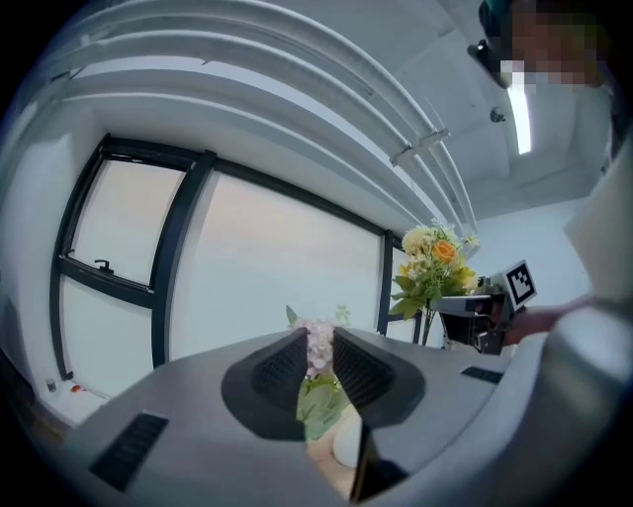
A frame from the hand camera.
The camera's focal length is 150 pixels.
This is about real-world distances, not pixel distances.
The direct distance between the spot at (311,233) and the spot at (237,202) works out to 20.8 inches.
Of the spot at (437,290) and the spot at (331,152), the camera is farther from the spot at (331,152).
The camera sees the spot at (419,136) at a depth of 24.1 inches.
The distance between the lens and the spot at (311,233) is 41.7 inches.
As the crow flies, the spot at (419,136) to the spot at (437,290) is 36.3 inches.
